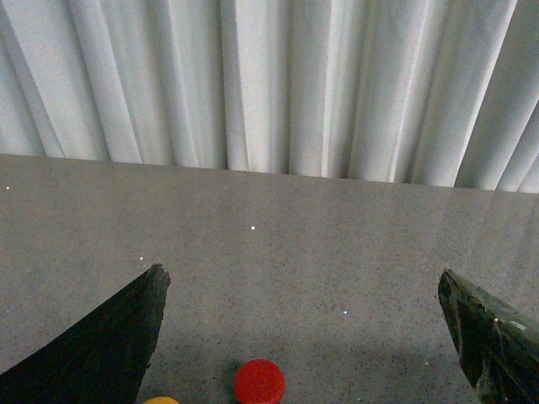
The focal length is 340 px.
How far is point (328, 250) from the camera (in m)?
0.492
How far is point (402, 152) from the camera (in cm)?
67.5
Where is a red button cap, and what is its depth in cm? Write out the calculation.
Location: (259, 381)
Opposite edges: (234, 381), (285, 381)
Size in pixels = 285 - 234 = 51 px
True size ≈ 3.8 cm
Distance from the camera = focal length × true size / size in pixels = 340 × 3.8 / 51 = 25.3 cm
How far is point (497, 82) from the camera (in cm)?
57.2
